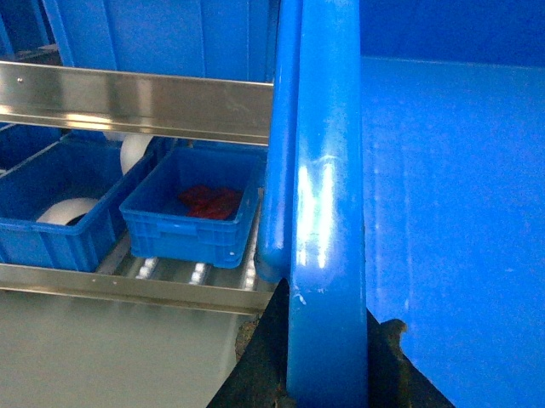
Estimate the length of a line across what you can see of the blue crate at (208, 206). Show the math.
Real size: about 32.1 cm
Edges: (129, 196), (254, 212)
Size in pixels = sqrt((254 - 129)^2 + (212 - 196)^2) = 126 px
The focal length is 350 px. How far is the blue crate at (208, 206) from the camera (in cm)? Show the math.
Depth = focal length * real size / size in pixels = 350 * 32.1 / 126 = 89.2 cm
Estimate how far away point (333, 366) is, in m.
0.076
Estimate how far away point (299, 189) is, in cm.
7.7
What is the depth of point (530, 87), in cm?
26.5
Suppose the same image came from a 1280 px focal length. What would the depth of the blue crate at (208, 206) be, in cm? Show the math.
Depth = focal length * real size / size in pixels = 1280 * 32.1 / 126 = 326.1 cm
